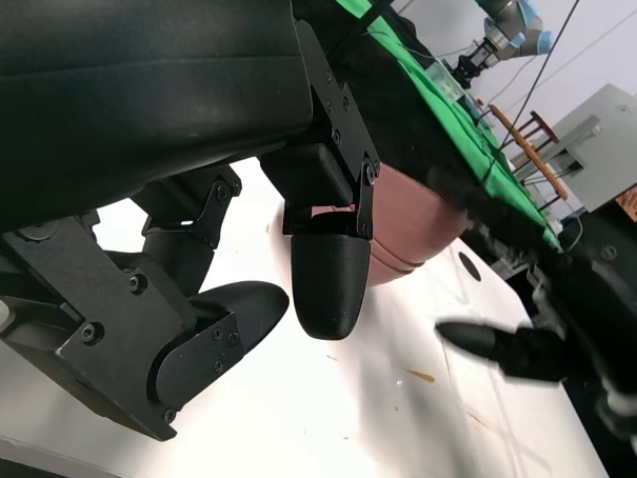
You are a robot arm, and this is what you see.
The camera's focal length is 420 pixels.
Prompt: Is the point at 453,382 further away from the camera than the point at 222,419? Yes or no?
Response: yes

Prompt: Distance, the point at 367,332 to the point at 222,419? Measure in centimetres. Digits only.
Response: 16.7

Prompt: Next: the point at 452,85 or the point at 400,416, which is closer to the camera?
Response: point at 400,416

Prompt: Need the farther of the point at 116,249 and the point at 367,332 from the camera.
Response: point at 367,332

